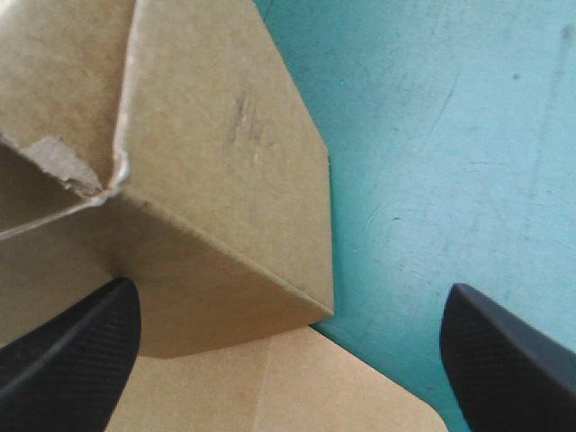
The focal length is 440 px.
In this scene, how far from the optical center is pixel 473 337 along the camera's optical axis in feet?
0.341

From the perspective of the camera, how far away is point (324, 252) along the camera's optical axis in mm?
228

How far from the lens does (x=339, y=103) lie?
0.941 ft

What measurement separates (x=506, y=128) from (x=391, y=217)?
8.0cm

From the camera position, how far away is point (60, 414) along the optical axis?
8.3 centimetres

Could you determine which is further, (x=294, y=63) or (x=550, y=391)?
(x=294, y=63)

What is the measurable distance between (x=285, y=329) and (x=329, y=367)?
0.101 feet

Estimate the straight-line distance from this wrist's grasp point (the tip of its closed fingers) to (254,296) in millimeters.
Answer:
50

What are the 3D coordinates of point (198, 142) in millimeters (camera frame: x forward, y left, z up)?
(118, 23, 14)

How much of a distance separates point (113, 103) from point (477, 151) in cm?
21.3

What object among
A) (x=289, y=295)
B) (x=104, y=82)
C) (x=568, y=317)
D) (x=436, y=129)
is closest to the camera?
(x=104, y=82)

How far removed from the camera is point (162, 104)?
4.15 inches

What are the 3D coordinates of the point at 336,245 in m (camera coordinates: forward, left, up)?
(0.262, -0.029, -0.030)

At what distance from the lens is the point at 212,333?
21.9cm

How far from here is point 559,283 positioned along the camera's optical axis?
222mm

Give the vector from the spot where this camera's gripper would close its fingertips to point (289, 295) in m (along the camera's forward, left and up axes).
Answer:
(0.057, 0.000, -0.008)

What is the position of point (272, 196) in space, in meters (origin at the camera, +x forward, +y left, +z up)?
(0.164, 0.005, -0.001)

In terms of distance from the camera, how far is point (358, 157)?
0.273m

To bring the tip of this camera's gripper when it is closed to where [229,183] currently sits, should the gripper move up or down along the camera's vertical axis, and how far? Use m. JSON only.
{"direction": "up", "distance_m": 0.036}

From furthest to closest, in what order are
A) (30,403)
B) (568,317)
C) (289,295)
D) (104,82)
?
(568,317) > (289,295) > (104,82) > (30,403)

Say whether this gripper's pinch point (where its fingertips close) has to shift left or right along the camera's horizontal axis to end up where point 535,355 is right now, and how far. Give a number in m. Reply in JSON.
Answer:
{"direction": "right", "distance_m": 0.045}

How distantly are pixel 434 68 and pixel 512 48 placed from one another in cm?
4.4

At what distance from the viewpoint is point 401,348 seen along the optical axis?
23.6cm

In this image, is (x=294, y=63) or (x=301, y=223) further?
(x=294, y=63)

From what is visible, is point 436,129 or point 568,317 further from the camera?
point 436,129

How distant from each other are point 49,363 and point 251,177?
0.083m

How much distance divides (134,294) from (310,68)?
0.727ft
